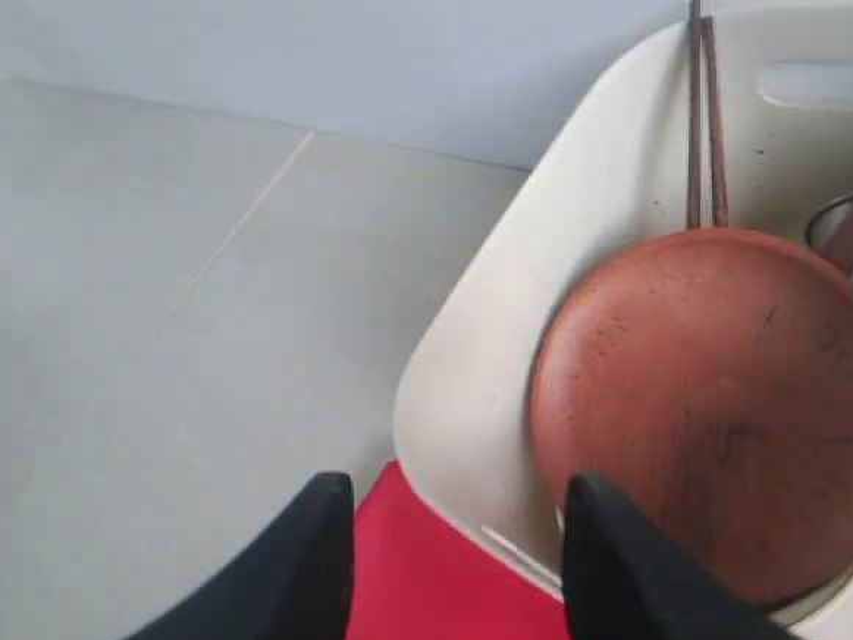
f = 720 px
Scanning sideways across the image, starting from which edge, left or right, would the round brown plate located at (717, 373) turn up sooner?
right
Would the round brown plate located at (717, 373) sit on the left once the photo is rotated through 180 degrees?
yes
